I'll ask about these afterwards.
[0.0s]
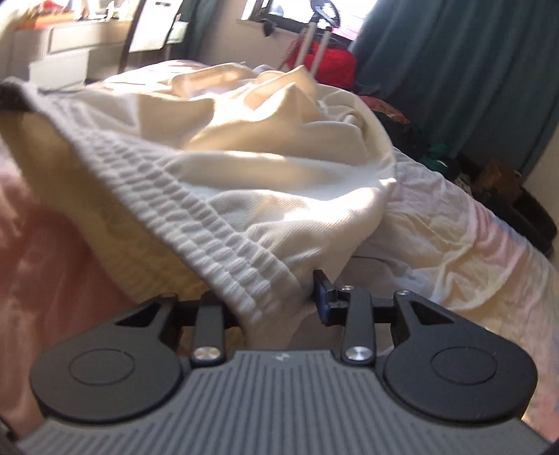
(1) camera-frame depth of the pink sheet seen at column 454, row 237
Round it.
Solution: 40 cm
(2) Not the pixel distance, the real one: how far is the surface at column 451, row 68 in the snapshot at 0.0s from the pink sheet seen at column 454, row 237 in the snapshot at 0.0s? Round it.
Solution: 133 cm
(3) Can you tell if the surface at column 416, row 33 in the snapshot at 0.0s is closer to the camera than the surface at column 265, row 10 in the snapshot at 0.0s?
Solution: Yes
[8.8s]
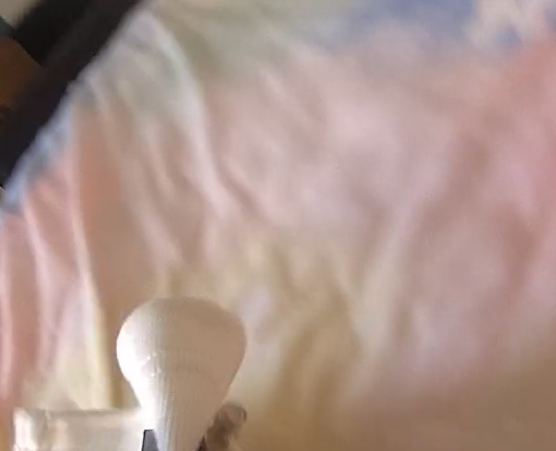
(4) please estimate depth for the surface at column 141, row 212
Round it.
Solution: 36 cm
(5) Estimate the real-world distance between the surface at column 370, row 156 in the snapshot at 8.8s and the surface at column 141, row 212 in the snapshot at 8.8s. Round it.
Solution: 16 cm
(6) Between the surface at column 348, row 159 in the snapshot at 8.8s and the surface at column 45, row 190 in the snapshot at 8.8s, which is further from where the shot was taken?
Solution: The surface at column 45, row 190 in the snapshot at 8.8s
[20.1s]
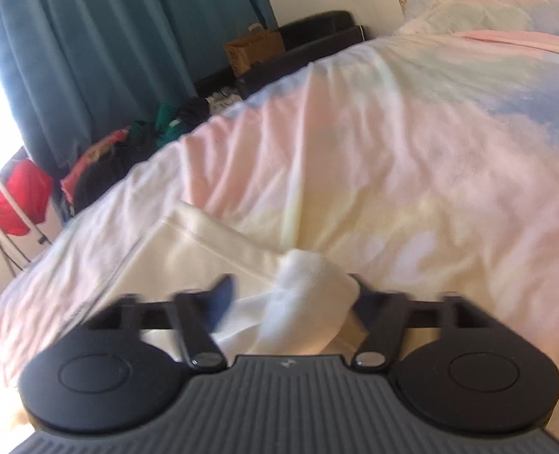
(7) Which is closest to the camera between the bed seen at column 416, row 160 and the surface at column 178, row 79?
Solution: The bed seen at column 416, row 160
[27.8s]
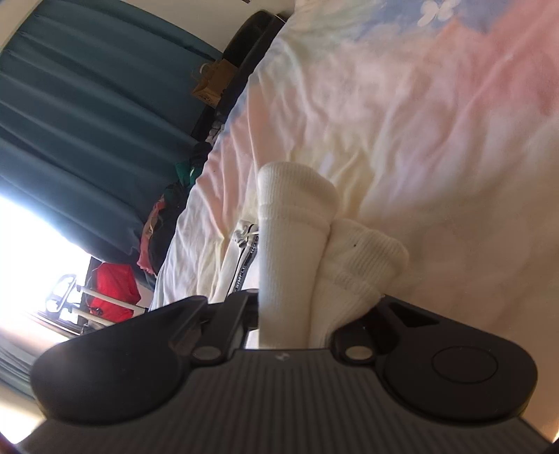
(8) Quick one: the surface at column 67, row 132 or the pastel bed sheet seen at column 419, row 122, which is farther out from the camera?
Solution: The surface at column 67, row 132
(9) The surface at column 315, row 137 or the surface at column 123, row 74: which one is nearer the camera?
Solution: The surface at column 315, row 137
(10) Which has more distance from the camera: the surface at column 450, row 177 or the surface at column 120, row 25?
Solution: The surface at column 120, row 25
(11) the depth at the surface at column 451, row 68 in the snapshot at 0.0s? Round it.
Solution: 110 cm
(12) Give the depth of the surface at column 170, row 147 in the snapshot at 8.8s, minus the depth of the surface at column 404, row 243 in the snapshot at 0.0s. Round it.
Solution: 7 cm
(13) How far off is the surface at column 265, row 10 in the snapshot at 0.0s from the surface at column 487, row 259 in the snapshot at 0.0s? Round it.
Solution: 198 cm
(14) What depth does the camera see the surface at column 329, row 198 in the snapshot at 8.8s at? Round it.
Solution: 27 cm
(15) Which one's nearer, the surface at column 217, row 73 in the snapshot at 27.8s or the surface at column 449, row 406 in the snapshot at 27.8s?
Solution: The surface at column 449, row 406 in the snapshot at 27.8s
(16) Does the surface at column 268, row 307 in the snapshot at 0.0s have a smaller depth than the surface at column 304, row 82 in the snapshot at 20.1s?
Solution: Yes
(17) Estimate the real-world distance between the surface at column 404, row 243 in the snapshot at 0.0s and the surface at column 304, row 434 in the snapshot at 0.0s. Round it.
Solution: 33 cm
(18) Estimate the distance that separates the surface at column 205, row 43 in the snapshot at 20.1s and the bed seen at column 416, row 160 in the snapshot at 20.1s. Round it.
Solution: 132 cm
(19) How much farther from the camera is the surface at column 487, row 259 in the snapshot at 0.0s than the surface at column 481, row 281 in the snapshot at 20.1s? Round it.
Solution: 27 cm
